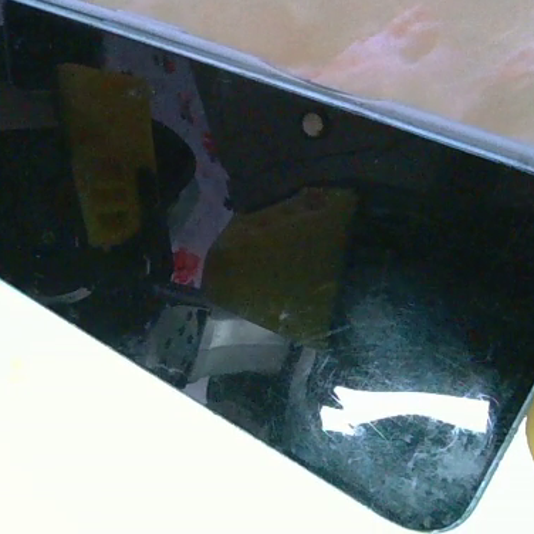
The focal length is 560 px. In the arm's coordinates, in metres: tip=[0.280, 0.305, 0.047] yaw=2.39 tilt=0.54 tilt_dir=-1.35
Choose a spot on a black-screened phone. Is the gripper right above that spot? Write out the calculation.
Black-screened phone: at (267, 264)
Where the gripper would land: (297, 360)
Error right in the picture ≈ -0.006 m
Error up in the picture ≈ 0.019 m
Picture right, in the arm's axes = (cos(yaw), sin(yaw)) = (cos(2.39), sin(2.39)) = (-0.731, 0.683)
Picture up, in the arm's axes = (-sin(yaw), cos(yaw)) = (-0.683, -0.731)
Move = error right × picture right + error up × picture up = -0.006 × (-0.731, 0.683) + 0.019 × (-0.683, -0.731) = (-0.009, -0.018) m
Goal = tip + move = (0.280, 0.305) + (-0.009, -0.018) = (0.271, 0.287) m
Distance to move = √((-0.009)² + (-0.018)²) = 0.02012 m
Lined up (within 0.02 m)? 0.02012 ≥ 0.02, so no
